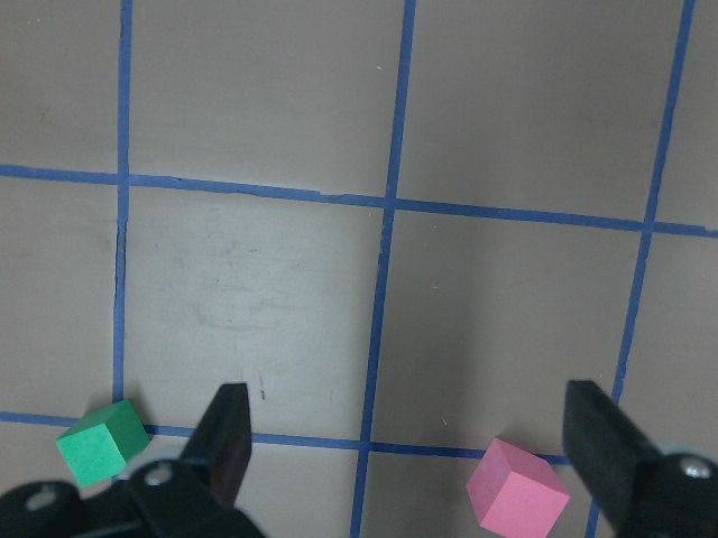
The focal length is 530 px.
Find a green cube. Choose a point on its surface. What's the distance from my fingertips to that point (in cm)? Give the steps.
Where the fingertips would meet: pixel (405, 394), depth ≈ 15.9 cm
Green cube: pixel (108, 436), depth ≈ 44.8 cm
Forward = object depth - fingertip depth = 44.8 - 15.9 = 28.9 cm
Right of the fingertips ≈ -23.4 cm
Down from the fingertips ≈ 10.7 cm
Total distance = √(forward² + right² + down²) = √(28.9² + (-23.4)² + 10.7²) = 38.7 cm
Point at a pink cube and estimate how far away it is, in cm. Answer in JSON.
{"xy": [519, 498], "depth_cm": 46.2}
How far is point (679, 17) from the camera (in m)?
0.452
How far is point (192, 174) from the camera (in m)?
0.460
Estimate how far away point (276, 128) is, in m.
0.456
